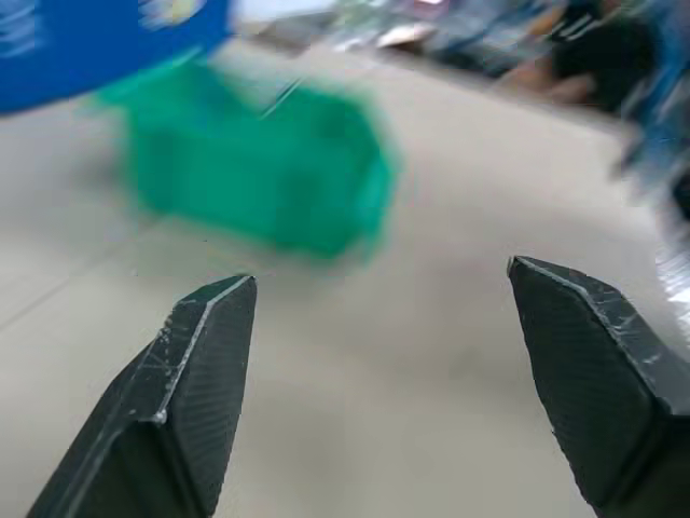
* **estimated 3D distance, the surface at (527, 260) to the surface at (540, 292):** 10 mm
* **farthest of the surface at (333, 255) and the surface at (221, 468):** the surface at (333, 255)
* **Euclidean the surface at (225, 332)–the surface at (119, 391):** 20 mm
